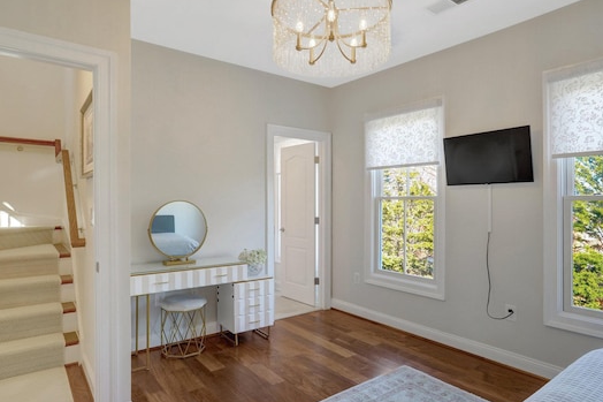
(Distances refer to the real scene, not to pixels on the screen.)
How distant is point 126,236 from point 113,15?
125cm

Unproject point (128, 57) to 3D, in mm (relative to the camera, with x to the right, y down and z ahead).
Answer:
(-999, -829, 2222)

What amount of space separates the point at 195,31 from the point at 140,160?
120cm

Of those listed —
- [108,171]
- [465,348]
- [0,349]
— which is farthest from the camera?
[465,348]

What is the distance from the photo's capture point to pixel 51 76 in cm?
445

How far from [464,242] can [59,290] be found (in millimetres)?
3579

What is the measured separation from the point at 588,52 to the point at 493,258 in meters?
1.64

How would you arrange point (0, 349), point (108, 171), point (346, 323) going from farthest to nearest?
point (346, 323)
point (0, 349)
point (108, 171)

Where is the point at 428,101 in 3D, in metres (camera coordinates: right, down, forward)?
(1.21, -0.94, 3.54)

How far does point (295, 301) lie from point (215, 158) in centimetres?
225

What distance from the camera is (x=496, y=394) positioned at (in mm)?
2488

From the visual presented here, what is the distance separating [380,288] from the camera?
4024 mm

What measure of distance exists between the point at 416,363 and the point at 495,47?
270 centimetres

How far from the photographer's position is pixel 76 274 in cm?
321

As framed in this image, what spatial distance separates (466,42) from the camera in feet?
10.8

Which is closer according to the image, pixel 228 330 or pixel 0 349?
pixel 0 349

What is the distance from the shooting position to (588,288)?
260 cm

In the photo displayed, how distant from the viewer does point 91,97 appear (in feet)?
8.29

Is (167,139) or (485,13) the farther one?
(167,139)

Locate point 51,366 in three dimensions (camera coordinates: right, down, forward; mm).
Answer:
(-1898, 1262, 2836)

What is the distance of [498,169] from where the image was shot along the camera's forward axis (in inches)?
117

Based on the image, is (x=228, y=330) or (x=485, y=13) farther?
(x=228, y=330)

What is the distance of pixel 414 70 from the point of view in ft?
12.2
